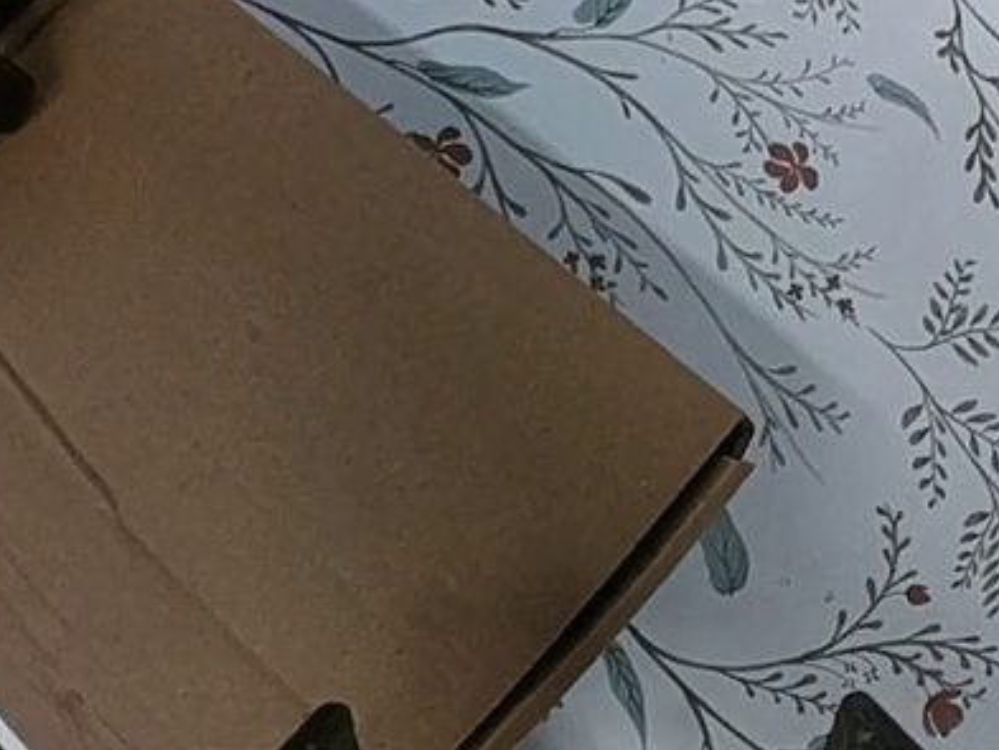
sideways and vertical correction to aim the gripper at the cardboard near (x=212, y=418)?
left 7 cm, up 1 cm
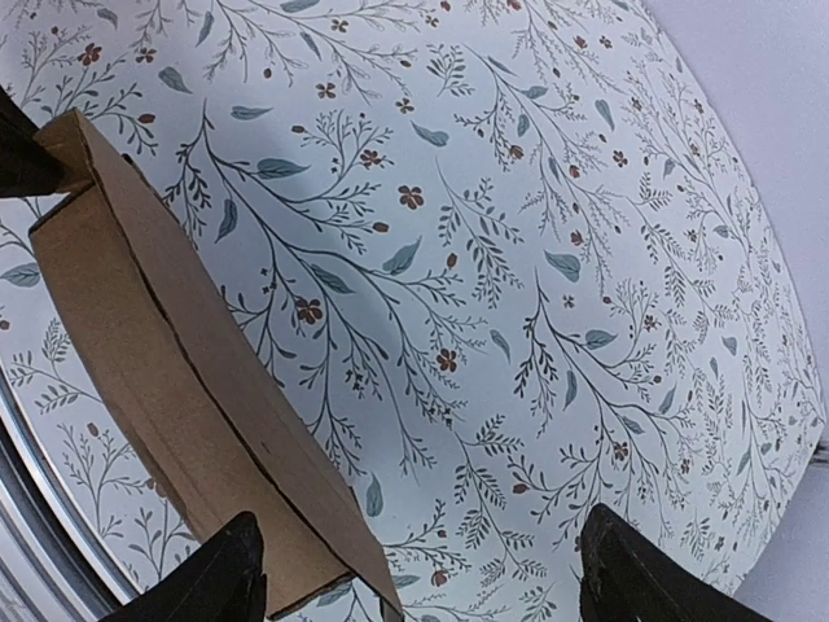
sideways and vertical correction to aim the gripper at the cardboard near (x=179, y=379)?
left 8 cm, up 1 cm
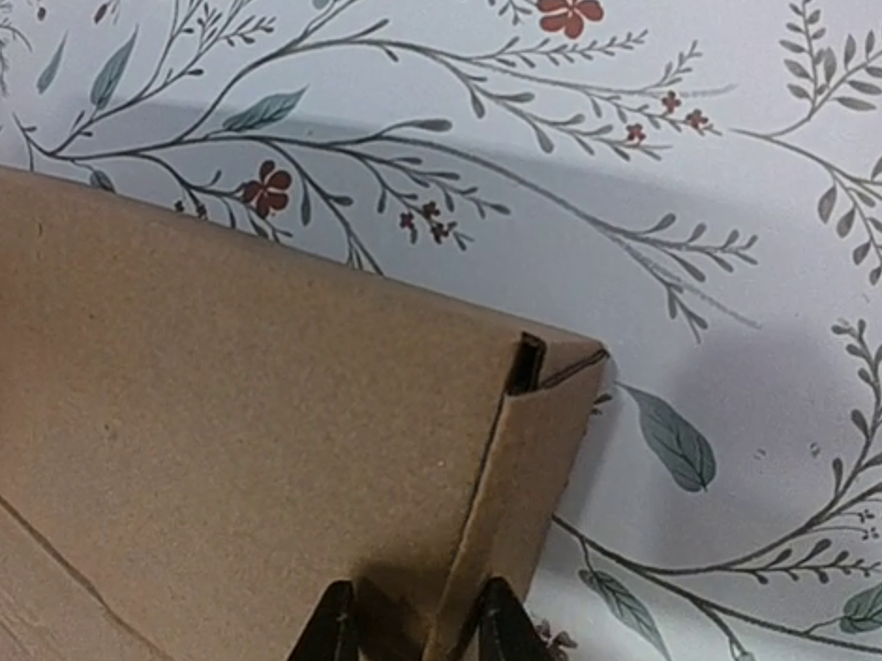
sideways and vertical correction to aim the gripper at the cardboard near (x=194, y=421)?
left 4 cm, up 2 cm
